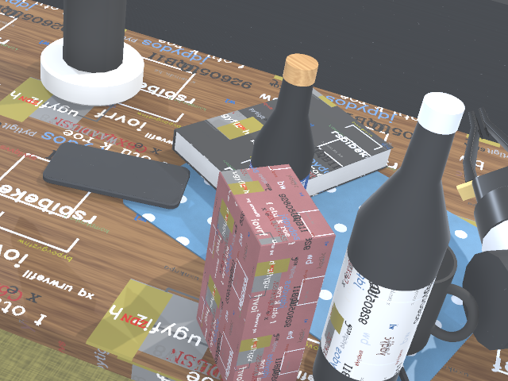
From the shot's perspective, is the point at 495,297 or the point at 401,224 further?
the point at 495,297

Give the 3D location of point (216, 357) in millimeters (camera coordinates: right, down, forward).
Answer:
(-34, 153, 780)

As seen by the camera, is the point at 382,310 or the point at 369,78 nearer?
the point at 382,310

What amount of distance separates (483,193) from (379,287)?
26.7cm

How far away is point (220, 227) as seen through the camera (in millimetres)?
730

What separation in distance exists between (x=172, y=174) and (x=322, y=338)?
1.022ft

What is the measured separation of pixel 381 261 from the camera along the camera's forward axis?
0.661 meters

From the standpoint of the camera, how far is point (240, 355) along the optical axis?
725mm

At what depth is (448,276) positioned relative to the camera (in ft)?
2.553

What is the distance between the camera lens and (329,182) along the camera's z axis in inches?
39.91

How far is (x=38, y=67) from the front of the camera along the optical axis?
3.754 ft

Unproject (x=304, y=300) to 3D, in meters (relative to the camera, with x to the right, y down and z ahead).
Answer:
(0.042, 0.091, 0.710)

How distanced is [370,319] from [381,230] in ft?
0.280

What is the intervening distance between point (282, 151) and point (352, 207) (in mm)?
221

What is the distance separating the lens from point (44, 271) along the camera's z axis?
2.770ft

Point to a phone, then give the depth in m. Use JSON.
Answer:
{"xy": [117, 175], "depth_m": 0.968}

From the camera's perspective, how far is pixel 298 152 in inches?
31.84

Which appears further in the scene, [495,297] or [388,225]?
[495,297]
